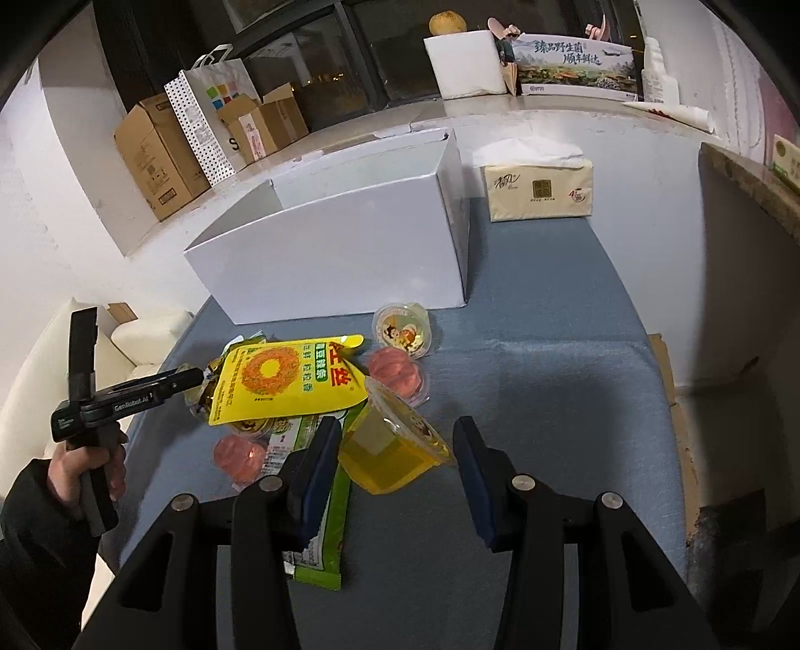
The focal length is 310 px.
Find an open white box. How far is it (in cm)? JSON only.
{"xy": [350, 240], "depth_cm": 22.6}
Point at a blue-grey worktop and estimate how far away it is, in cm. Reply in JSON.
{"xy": [550, 360], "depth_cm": 19.9}
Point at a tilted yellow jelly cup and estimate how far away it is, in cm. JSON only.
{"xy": [390, 450], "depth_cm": 10.3}
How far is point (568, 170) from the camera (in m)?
0.261
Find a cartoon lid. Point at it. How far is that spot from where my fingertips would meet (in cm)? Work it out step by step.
Where the fingertips would meet: pixel (397, 431), depth: about 12.9 cm
Cartoon lid: pixel (405, 333), depth: about 22.6 cm
Forward = object depth - fingertip depth = 22.6 - 12.9 = 9.7 cm
Right of the fingertips: about 0.7 cm
Down from the fingertips: about -4.6 cm
Distance = sqrt(forward^2 + right^2 + down^2) = sqrt(9.7^2 + 0.7^2 + (-4.6)^2) = 10.8 cm
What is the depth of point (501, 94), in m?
0.507
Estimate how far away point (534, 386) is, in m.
0.190
